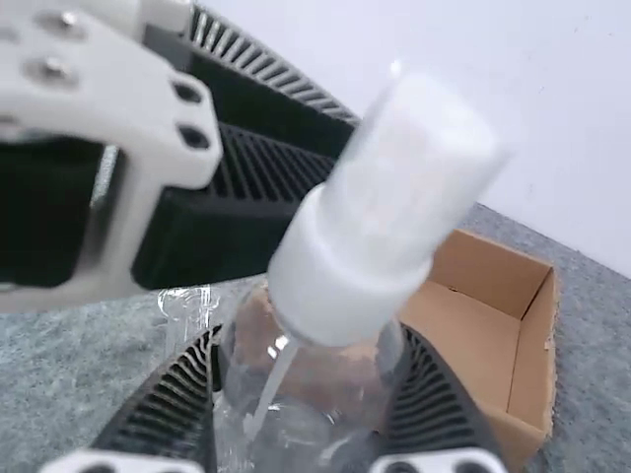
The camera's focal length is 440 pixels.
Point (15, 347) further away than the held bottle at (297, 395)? Yes.
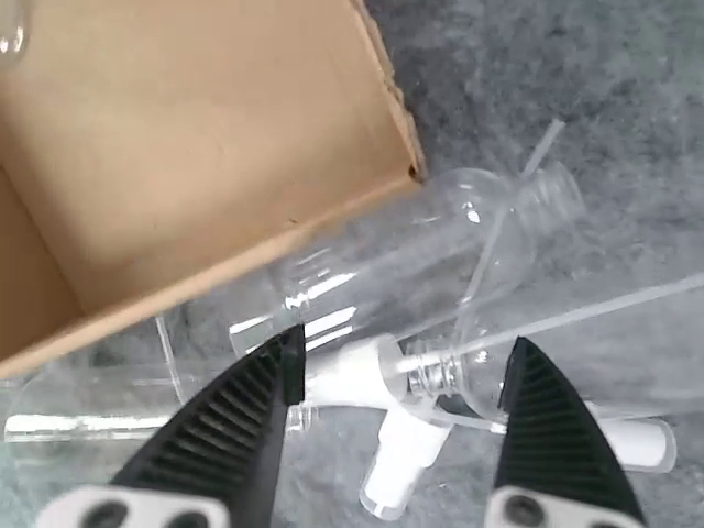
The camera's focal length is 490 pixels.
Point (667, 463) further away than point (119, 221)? No.
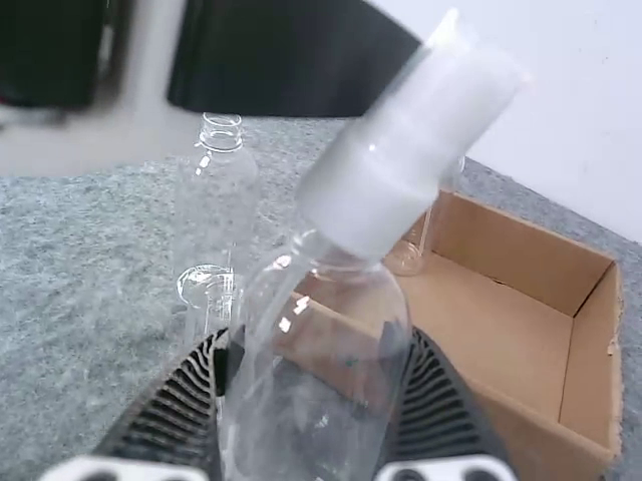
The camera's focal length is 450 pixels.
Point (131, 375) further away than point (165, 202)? No.
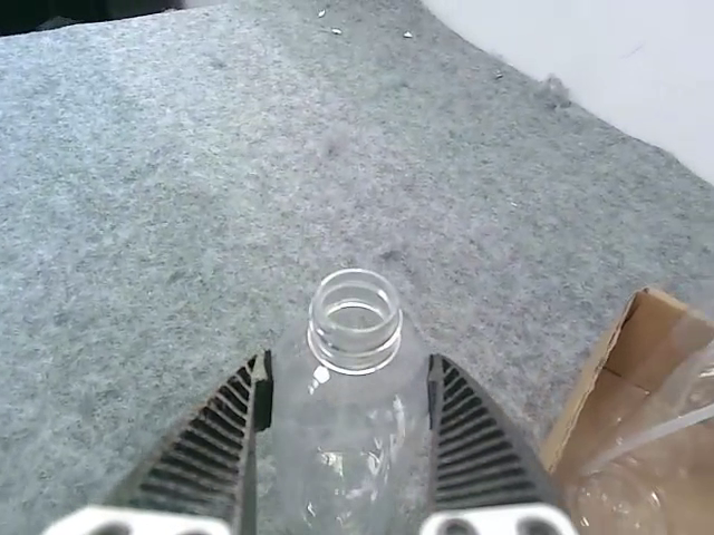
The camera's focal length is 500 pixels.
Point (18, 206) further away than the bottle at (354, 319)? Yes.
